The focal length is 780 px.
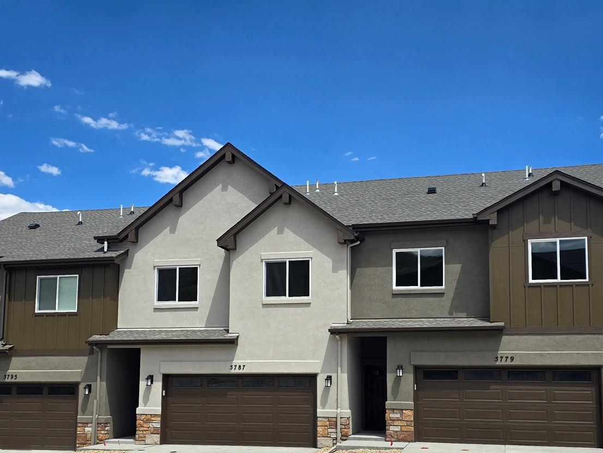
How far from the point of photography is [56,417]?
24.4m

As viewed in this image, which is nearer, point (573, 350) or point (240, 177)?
point (573, 350)

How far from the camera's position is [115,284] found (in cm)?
2490

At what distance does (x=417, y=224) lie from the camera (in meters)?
22.6

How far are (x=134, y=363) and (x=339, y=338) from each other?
8.05 meters

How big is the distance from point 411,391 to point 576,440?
14.4ft

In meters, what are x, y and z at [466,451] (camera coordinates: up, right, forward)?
(-5.74, 4.21, 20.00)

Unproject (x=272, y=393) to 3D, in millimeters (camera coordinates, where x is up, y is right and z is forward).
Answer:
(-4901, -844, 22736)

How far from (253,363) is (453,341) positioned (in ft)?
19.1

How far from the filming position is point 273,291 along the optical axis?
23.1m

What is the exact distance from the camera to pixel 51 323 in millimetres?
25013

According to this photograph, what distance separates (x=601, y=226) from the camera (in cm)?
2118

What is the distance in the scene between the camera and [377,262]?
23.2 metres

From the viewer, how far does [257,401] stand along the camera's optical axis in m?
22.8

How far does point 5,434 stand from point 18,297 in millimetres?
4460

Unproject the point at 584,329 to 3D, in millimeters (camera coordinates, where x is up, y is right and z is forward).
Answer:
(-2710, 7424, 20792)

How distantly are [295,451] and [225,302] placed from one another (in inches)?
201

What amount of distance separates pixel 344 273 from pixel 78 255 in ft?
29.2

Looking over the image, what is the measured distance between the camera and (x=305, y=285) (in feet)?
75.3

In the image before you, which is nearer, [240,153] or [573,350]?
[573,350]
